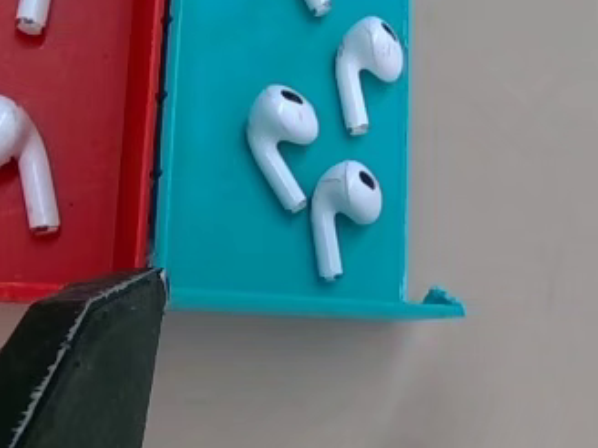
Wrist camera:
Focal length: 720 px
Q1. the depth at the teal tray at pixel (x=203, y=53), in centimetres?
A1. 18.2 centimetres.

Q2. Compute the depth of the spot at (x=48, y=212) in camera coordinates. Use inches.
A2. 6.1 inches.

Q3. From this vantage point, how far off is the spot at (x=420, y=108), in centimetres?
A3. 20.6 centimetres.

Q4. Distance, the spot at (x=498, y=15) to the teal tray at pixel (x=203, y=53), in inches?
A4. 3.8 inches.

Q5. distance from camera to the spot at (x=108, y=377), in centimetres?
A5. 7.9 centimetres.

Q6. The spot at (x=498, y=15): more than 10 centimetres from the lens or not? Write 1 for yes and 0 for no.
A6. 1

